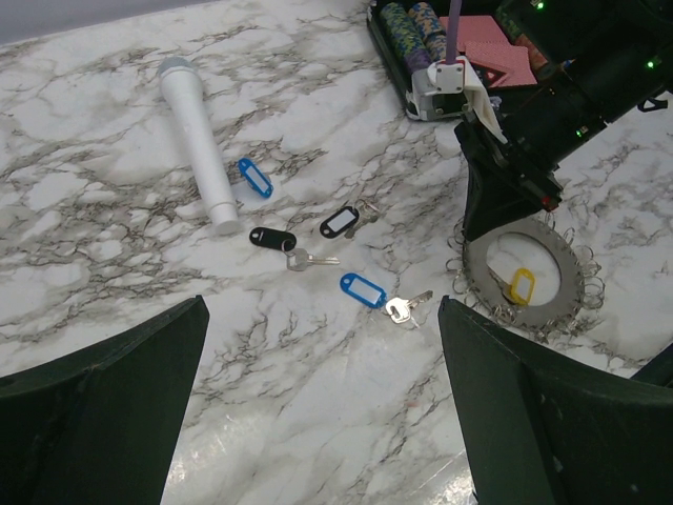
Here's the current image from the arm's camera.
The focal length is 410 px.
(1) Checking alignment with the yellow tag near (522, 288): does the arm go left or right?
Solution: right
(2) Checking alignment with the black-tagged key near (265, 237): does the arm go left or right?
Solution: left
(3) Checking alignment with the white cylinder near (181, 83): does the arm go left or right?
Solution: left
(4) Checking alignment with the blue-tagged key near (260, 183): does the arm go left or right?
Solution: left
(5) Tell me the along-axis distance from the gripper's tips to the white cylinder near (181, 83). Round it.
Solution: approx. 36 centimetres
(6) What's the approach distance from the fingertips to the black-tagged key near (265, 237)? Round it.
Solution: approx. 20 centimetres
